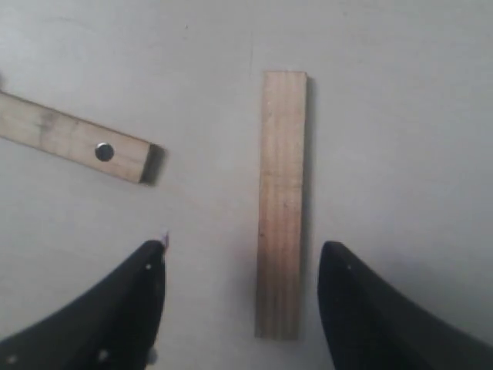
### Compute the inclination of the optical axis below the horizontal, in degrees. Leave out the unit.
86

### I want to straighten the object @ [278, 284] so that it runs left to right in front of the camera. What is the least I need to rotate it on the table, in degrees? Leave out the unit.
88

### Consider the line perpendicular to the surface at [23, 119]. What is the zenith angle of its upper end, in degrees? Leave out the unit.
1

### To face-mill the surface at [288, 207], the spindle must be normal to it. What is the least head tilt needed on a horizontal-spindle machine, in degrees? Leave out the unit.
86

